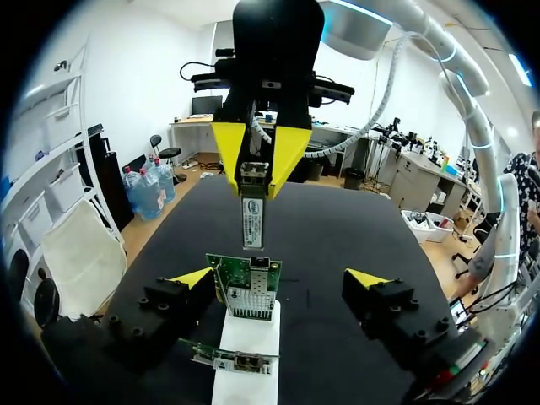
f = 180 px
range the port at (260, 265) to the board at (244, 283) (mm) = 40
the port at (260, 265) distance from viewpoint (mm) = 135
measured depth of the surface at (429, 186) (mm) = 1381
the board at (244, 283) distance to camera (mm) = 157
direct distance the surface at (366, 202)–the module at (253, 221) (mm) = 512
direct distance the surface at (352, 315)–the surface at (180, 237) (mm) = 369
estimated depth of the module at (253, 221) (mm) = 122
